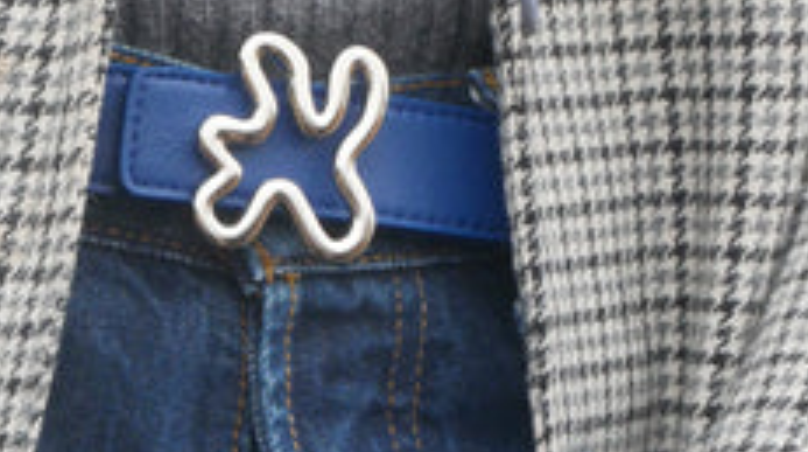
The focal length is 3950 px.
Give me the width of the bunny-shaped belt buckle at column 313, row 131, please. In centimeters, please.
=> about 5.5 centimeters
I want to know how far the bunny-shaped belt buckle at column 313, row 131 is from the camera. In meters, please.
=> about 0.991 meters
